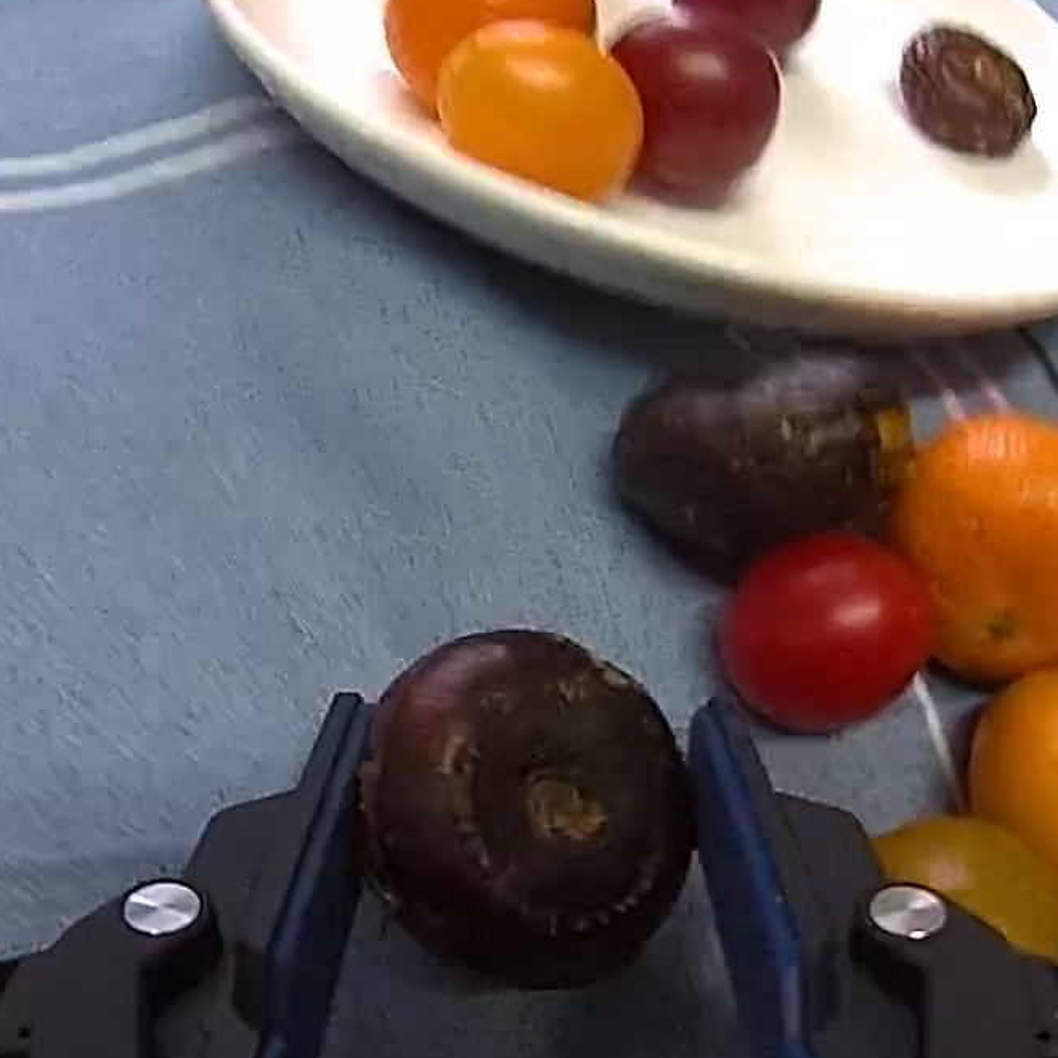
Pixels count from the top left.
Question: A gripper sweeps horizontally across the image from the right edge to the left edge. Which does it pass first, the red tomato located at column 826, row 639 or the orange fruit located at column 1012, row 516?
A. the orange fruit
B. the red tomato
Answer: A

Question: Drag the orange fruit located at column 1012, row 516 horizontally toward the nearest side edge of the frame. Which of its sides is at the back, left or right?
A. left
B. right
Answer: A

